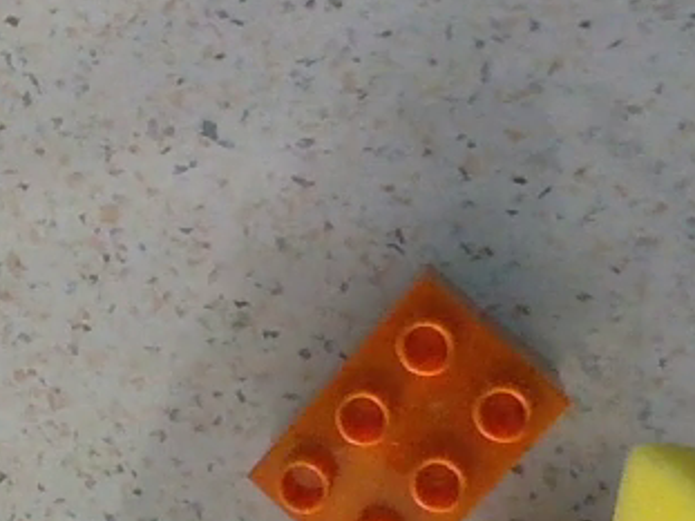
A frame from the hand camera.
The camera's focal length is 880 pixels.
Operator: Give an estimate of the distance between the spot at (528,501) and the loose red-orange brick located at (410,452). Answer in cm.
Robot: approximately 3.2 centimeters
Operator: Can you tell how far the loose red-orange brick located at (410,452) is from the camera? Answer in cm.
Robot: approximately 15.3 centimeters
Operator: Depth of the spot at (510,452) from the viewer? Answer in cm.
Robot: approximately 15.1 centimeters
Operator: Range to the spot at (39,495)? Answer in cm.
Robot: approximately 18.5 centimeters
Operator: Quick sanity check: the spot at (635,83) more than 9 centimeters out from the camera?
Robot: yes
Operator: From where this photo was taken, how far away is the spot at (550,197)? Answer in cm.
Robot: approximately 16.4 centimeters
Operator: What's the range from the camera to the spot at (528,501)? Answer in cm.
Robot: approximately 17.2 centimeters
